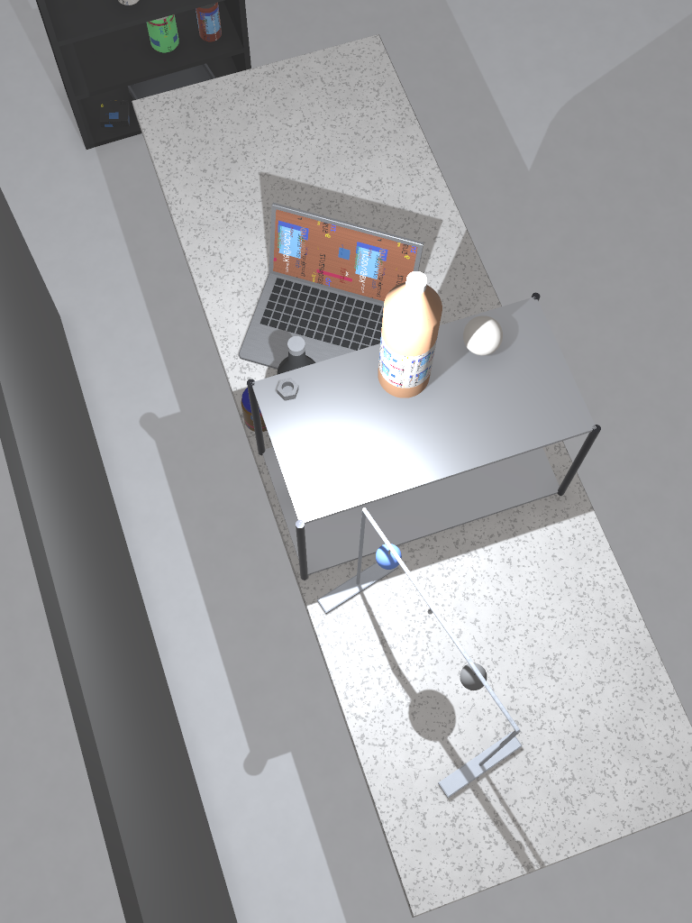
Of the nut located at (287, 383) and the ball located at (471, 678), the camera is closer to the ball.
Of the laptop located at (324, 286) and the spot at pixel (461, 803), the camera is closer to the spot at pixel (461, 803).
Of the spot at pixel (270, 337) and the spot at pixel (84, 891), the camera is closer to the spot at pixel (270, 337).
Of the spot at pixel (505, 424) and the spot at pixel (291, 277), the camera is closer to the spot at pixel (505, 424).
Of the spot at pixel (388, 279) and the spot at pixel (303, 412), the camera is closer to the spot at pixel (303, 412).
